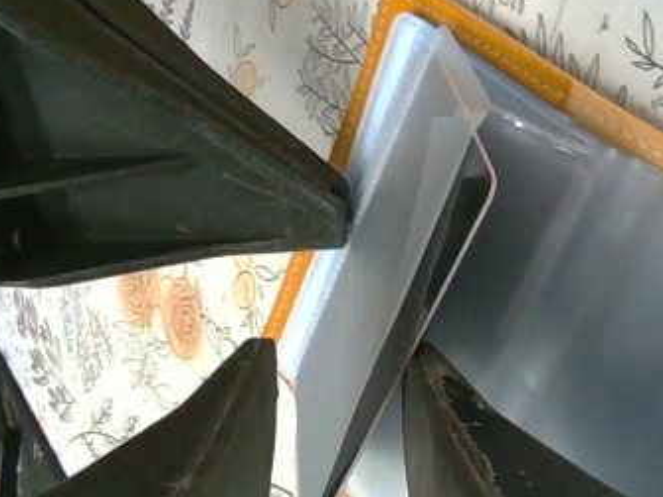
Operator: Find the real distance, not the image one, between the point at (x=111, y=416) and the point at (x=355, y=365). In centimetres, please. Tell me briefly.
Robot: Around 18.7cm.
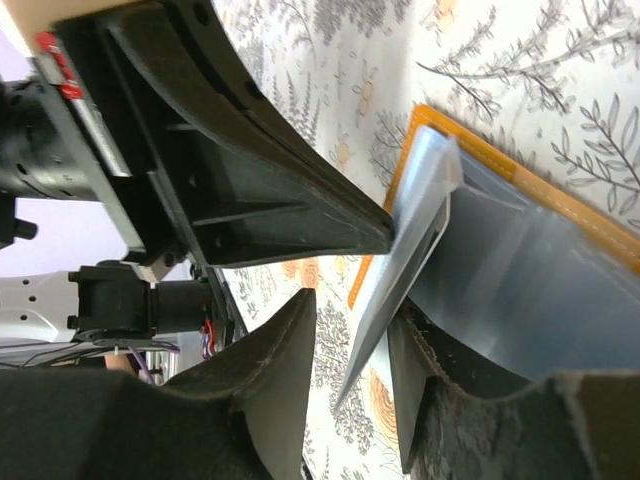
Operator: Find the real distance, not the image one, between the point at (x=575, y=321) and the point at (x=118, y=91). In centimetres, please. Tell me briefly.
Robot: Around 15.8cm.
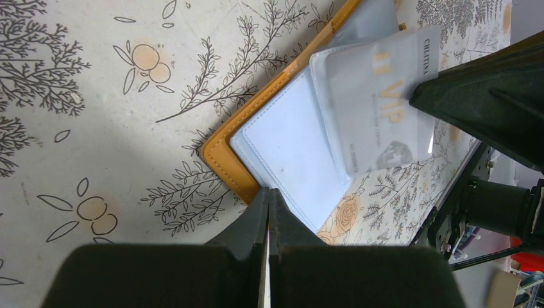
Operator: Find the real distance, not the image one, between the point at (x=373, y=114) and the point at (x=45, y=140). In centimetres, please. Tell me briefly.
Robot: Around 15.0cm.
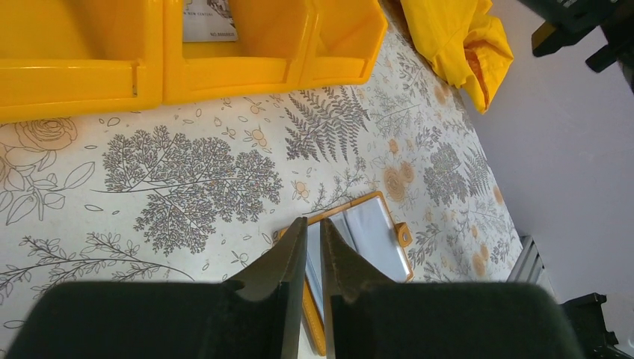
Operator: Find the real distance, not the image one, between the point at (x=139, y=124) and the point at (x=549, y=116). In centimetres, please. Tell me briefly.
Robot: Around 72.3cm.
